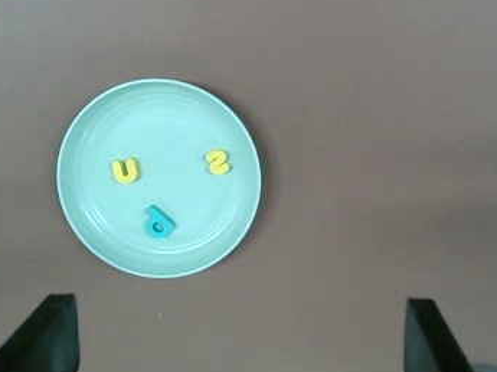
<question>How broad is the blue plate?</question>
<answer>19.8cm.</answer>
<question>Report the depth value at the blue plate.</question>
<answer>55.8cm.</answer>
